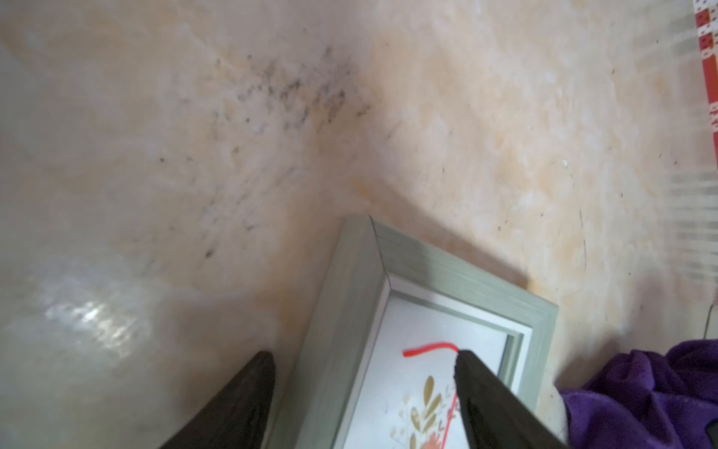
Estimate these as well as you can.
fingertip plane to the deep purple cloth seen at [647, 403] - 5.0 centimeters.
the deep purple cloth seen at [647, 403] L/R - Right.
